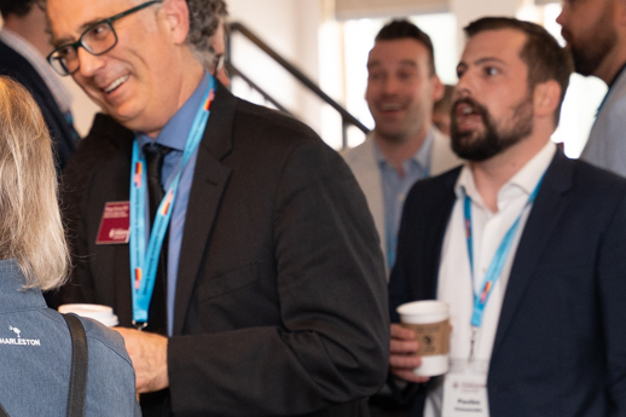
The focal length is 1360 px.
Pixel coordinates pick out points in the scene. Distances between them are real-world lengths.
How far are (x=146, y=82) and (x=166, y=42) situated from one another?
0.09 meters

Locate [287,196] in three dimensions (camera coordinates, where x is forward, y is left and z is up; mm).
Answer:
(2251, 44, 19)

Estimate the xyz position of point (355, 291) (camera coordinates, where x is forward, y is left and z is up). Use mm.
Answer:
(2236, -69, -136)

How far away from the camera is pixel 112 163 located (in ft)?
8.23

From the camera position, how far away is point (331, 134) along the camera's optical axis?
31.8ft

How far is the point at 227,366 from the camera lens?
214 cm

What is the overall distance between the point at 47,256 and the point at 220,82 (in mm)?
900

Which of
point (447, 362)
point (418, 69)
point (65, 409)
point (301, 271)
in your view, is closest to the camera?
point (65, 409)

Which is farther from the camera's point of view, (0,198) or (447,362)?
(447,362)

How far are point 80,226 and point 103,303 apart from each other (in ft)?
0.53

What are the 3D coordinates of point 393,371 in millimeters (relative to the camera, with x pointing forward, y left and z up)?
(2710, -157, -322)

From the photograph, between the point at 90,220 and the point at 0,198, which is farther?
the point at 90,220

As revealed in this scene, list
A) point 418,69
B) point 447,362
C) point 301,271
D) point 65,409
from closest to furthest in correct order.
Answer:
point 65,409 < point 301,271 < point 447,362 < point 418,69

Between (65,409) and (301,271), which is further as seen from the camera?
(301,271)

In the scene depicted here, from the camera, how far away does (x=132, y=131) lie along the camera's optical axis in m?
2.50

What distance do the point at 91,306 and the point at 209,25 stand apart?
0.69 meters

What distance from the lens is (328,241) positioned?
2.24 meters

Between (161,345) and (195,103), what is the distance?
18.6 inches

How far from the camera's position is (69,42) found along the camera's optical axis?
232cm

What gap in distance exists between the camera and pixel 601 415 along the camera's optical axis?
2.83 m

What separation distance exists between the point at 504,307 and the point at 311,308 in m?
0.71

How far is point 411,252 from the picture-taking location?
10.3ft

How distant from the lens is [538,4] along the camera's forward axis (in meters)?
8.14
